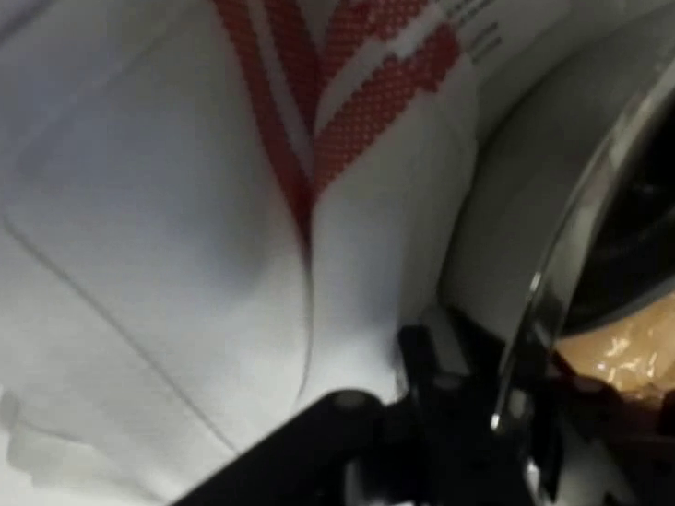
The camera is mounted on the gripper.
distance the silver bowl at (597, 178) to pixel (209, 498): 0.09 metres
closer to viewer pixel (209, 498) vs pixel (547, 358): Pixel (209, 498)
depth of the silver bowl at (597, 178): 0.13 metres
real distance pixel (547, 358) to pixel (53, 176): 0.11 metres
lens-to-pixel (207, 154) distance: 0.15 metres
